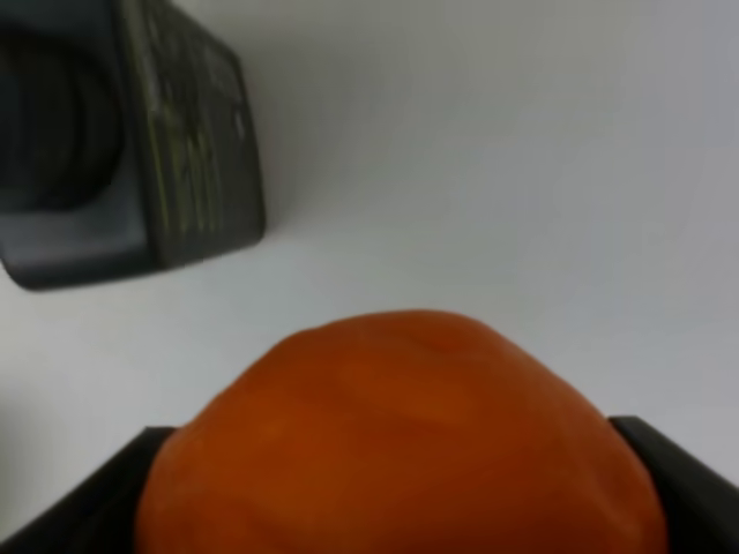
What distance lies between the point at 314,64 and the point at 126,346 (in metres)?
0.124

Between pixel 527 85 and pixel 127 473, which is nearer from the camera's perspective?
pixel 127 473

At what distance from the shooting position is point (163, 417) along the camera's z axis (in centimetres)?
26.3

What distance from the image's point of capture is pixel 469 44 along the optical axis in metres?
0.242

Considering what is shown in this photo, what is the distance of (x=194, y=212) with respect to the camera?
169 mm

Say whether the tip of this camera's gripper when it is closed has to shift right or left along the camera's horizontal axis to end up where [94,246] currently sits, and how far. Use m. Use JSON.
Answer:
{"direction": "left", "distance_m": 0.062}

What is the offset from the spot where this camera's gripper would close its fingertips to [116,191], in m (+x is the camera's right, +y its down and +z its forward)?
(-0.057, -0.050, 0.024)

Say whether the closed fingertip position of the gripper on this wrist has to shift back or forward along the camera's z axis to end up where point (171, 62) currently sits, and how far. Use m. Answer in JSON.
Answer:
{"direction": "forward", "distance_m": 0.047}

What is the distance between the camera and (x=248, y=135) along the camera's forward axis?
24.0 cm

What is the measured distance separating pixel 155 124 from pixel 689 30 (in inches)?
7.33

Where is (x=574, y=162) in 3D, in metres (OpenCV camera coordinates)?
(0.072, -0.043, 0.247)

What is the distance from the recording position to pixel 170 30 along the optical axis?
6.62 inches

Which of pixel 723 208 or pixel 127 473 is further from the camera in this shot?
pixel 723 208

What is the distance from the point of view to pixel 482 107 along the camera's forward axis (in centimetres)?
24.5

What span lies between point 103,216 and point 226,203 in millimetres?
58

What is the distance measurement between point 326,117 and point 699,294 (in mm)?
148

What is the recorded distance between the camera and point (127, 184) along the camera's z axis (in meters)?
0.144

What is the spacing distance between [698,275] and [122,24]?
0.206 m

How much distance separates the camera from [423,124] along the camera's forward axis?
0.246 meters

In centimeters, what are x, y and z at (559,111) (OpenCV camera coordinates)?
(6.6, -6.0, 24.4)

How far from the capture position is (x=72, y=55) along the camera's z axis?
13.6cm

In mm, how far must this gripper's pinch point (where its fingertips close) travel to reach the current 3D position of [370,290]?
138

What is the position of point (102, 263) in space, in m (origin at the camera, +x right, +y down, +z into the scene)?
(-0.056, -0.004, 0.148)

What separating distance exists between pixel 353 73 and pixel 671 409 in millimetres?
168
